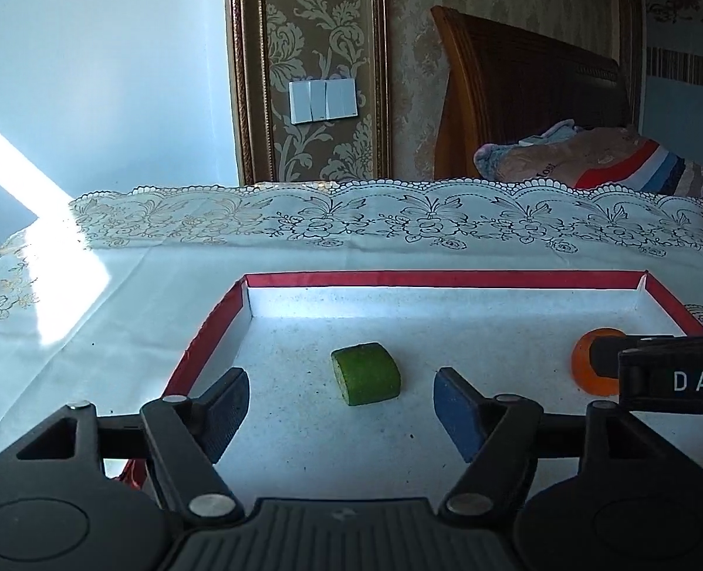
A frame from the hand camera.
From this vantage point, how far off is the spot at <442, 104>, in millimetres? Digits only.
1245
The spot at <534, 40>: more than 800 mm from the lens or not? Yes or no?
yes
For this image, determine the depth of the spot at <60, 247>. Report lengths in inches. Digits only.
18.0
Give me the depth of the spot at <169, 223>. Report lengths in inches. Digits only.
20.3
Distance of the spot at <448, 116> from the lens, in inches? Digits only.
47.2
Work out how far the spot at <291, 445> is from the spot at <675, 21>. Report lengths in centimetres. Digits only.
404.3
